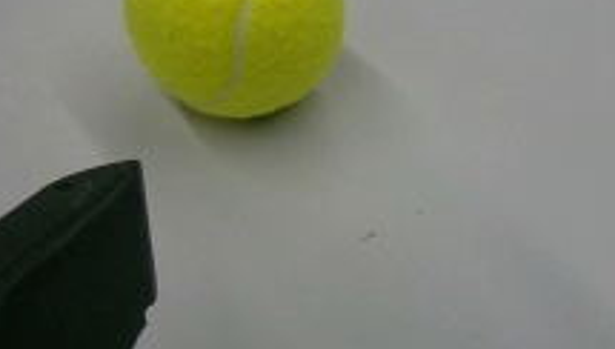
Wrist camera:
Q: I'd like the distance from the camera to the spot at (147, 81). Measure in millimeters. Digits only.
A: 226
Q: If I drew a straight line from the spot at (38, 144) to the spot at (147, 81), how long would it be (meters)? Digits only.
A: 0.041
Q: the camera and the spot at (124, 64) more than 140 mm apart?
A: Yes
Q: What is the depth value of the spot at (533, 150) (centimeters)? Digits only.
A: 21.0
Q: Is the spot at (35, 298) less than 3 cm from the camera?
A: No
